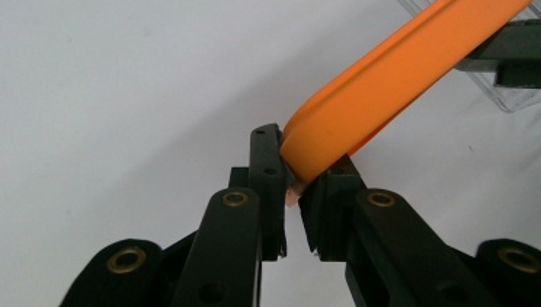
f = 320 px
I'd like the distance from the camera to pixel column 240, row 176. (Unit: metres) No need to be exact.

Approximately 0.10 m

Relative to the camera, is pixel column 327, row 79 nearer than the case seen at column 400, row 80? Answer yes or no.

No

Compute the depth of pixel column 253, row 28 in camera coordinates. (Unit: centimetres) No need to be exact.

Approximately 26 cm

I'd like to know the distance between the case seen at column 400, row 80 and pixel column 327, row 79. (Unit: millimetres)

Approximately 173 mm

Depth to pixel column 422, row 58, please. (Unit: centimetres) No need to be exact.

Approximately 9 cm

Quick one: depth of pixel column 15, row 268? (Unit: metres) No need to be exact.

Approximately 0.23 m

